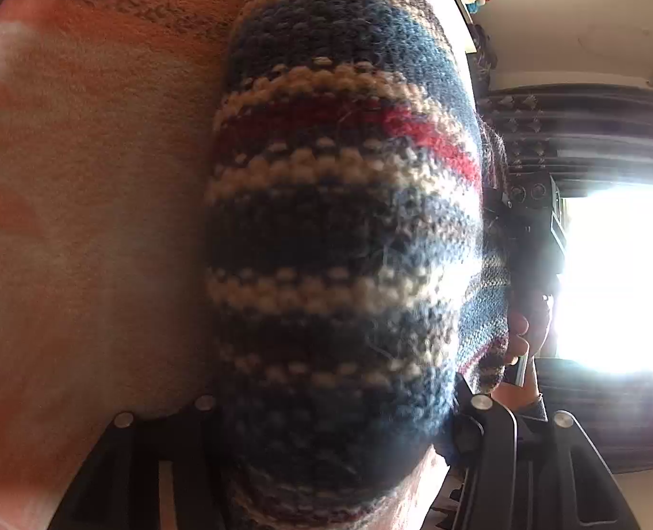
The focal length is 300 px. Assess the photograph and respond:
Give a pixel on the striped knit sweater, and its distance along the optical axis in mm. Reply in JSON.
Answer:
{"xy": [343, 258], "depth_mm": 61}

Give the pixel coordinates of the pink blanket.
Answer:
(80,225)

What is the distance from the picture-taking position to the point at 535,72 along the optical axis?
5.215ft

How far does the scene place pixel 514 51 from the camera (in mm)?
1446

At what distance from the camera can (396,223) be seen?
64mm

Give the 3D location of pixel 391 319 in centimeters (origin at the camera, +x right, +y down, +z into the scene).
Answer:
(1.5, 1.2, 6.5)

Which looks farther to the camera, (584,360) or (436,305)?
(584,360)

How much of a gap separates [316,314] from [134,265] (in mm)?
51

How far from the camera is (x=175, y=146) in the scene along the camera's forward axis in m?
0.071

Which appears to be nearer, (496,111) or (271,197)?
(271,197)

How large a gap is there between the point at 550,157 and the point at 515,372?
7.492 ft

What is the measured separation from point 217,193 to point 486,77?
2.453 metres

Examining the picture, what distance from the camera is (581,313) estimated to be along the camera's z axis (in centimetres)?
168.7

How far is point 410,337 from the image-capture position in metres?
0.068

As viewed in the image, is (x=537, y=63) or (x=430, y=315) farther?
(x=537, y=63)

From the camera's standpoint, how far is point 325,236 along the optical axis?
6.1 cm

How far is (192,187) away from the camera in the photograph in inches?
3.05

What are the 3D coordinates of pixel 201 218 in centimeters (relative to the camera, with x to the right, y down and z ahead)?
(-3.7, -1.4, 8.1)
